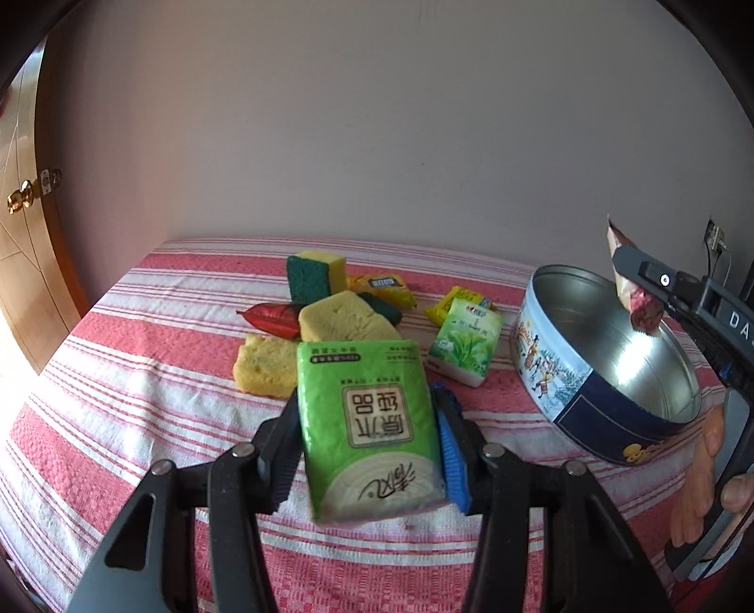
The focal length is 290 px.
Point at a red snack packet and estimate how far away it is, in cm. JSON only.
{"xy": [273, 318], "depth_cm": 21.8}
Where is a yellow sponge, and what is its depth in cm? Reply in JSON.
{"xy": [265, 365], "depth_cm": 21.0}
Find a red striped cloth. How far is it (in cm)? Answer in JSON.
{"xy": [137, 388], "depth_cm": 19.4}
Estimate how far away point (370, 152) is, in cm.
38.2
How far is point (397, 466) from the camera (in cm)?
8.4
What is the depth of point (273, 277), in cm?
35.3
